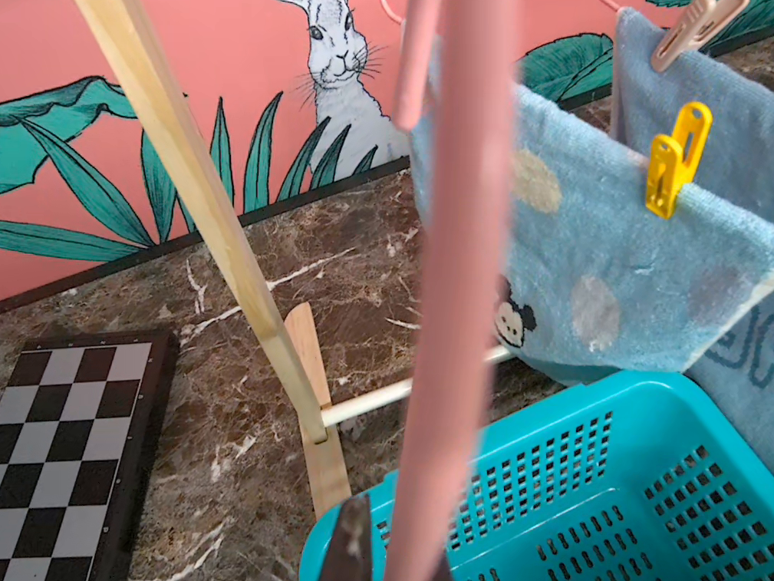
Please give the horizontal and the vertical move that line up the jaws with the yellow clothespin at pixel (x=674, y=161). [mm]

Jog 125 millimeters to the right and 14 millimeters up.

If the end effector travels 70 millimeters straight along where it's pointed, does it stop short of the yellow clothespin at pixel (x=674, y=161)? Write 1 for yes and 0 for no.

1

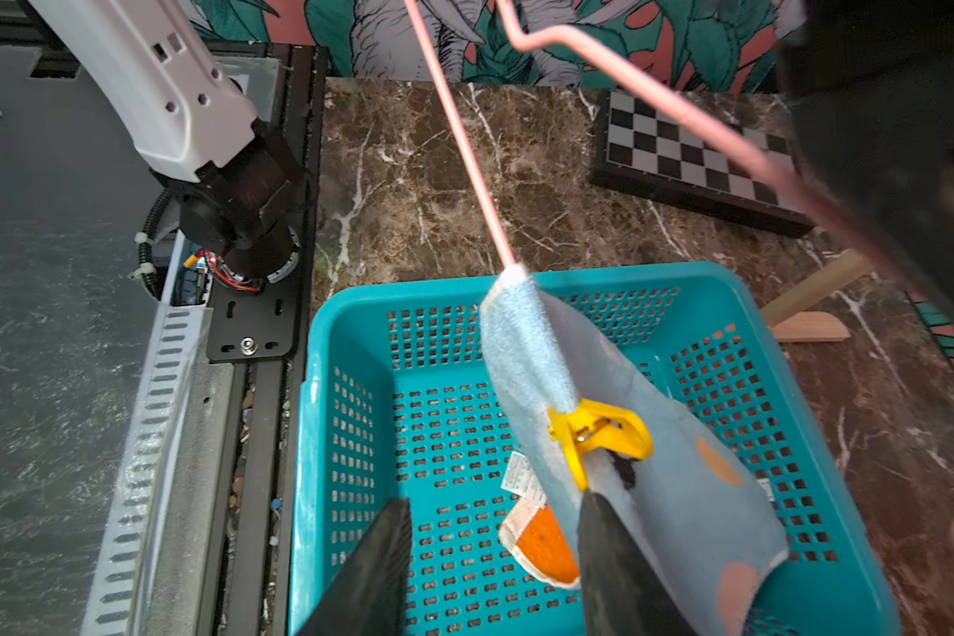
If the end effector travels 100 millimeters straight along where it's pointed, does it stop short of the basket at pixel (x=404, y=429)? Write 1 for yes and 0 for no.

1

